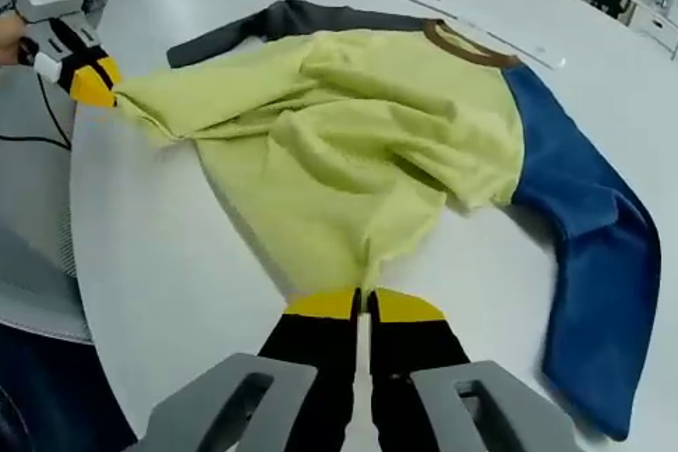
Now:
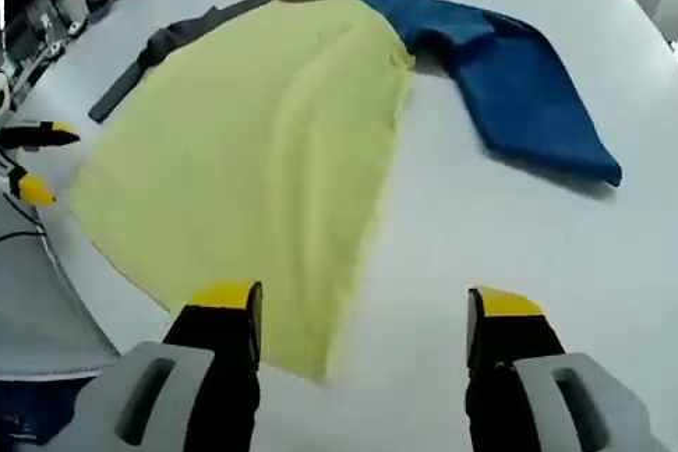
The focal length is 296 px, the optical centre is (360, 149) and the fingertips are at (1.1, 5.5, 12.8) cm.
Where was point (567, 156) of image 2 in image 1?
[594, 407]
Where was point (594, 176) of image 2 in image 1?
[601, 432]
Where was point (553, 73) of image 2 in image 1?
[643, 298]
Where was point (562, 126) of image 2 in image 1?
[610, 368]
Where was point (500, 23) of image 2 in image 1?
[626, 210]
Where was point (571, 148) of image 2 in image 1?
[603, 399]
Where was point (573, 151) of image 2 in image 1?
[603, 401]
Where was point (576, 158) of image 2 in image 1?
[600, 413]
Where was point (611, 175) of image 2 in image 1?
[617, 436]
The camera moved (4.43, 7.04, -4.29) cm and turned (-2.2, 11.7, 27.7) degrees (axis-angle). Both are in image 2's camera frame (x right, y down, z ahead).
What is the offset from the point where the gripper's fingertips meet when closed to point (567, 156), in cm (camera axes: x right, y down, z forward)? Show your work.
In image 1: (594, 407)
Lens distortion: too large to triangulate
Estimated depth ≈ 16.4 cm
Right of the camera ≈ 13.9 cm
Down from the camera ≈ 0.5 cm
From the fingertips = (right, down, depth) - fingertips = (13.9, 0.5, 16.4) - (1.1, 5.5, 12.8) = (12.8, -5.0, 3.6) cm
Between the fingers? no
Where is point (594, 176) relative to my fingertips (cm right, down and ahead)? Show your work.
In image 1: (601, 432)
Lens distortion: too large to triangulate
Estimated depth ≈ 15.1 cm
Right of the camera ≈ 15.6 cm
Down from the camera ≈ 1.8 cm
From the fingertips = (right, down, depth) - fingertips = (15.6, 1.8, 15.1) - (1.1, 5.5, 12.8) = (14.5, -3.7, 2.3) cm
Between the fingers? no
